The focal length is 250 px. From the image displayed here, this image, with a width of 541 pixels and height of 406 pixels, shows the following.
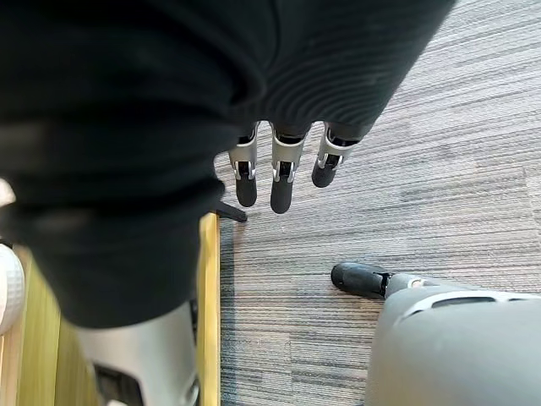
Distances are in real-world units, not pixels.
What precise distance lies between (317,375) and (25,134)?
62.4cm

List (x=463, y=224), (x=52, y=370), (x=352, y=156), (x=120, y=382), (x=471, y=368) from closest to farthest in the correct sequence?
(x=120, y=382) → (x=471, y=368) → (x=52, y=370) → (x=463, y=224) → (x=352, y=156)

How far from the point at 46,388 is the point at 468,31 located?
0.899m

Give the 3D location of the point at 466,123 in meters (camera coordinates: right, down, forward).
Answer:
(0.398, -0.178, 0.501)

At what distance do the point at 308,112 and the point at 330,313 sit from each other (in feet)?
1.790

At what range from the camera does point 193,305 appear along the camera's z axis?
6.6cm

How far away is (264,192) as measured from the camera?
65.2cm

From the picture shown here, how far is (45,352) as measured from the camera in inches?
10.40

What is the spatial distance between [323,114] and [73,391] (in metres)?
0.396

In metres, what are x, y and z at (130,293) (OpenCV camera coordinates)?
(-0.027, 0.016, 0.052)

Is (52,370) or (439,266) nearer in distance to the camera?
(52,370)

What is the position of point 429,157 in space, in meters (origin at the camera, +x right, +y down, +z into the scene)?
(0.335, -0.112, 0.516)

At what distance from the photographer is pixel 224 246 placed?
0.674 meters

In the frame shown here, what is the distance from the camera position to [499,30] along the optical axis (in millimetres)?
498

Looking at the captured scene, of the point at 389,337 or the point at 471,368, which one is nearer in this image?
the point at 471,368

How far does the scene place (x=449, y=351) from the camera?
0.110 meters

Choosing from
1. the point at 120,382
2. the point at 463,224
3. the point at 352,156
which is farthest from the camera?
the point at 352,156

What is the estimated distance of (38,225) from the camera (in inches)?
1.75

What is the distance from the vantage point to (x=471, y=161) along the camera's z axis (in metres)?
0.488

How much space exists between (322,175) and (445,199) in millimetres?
459

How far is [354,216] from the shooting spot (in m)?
0.556

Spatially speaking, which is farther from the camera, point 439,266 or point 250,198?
point 439,266

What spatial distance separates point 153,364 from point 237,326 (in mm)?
616
